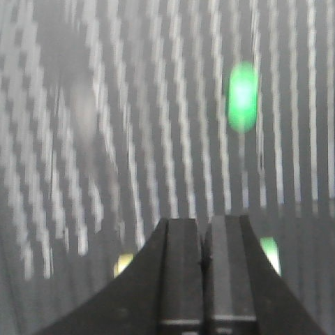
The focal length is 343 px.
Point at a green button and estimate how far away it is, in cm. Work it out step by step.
Position in the image: (244, 96)
Opposite edges: (242, 61), (242, 132)
Size in pixels = 132 - 61 = 71 px
Physical size ≈ 5.9 cm
Distance = focal length · physical size / size in pixels = 343 · 5.9 / 71 = 28.5 cm
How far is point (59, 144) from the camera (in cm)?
28.2
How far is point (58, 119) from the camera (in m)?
0.279
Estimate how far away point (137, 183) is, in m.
0.293
